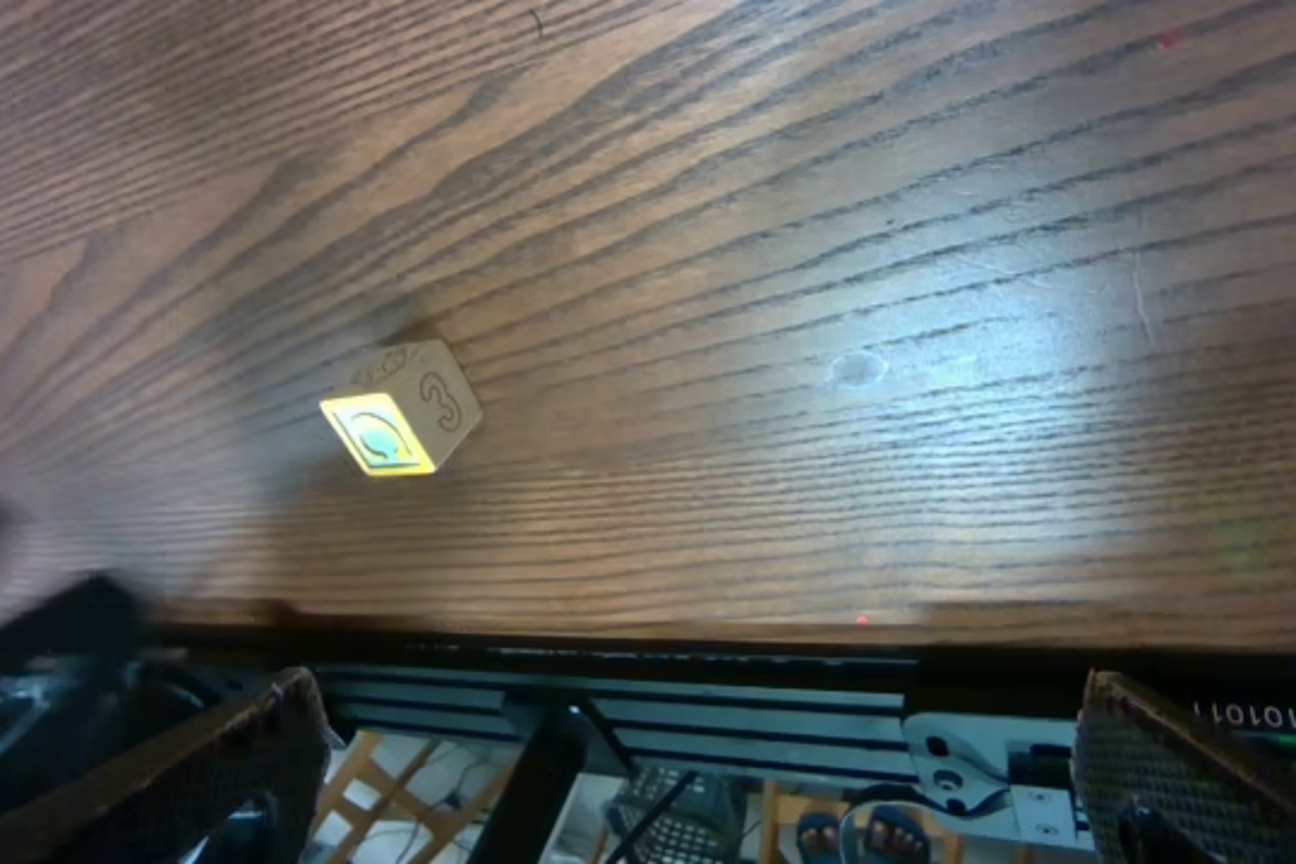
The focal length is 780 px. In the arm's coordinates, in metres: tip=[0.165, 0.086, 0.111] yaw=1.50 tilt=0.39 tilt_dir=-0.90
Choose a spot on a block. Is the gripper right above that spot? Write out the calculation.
Block: pixel (402, 411)
Going straight down, the gripper lands at: (848, 264)
Gap right in the picture ≈ -0.119 m
Gap up in the picture ≈ -0.052 m
Picture right, in the arm's axes = (cos(yaw), sin(yaw)) = (cos(1.50), sin(1.50)) = (0.071, 0.997)
Picture up, in the arm's axes = (-sin(yaw), cos(yaw)) = (-0.997, 0.071)
Move = gap right × picture right + gap up × picture up = -0.119 × (0.071, 0.997) + (-0.052) × (-0.997, 0.071) = (0.043, -0.122) m
Target = tip + move = (0.165, 0.086) + (0.043, -0.122) = (0.208, -0.036) m
Length of the move = √(0.043² + (-0.122)²) = 0.129 m
Lined up (within 0.02 m)? 0.129 ≥ 0.02, so no
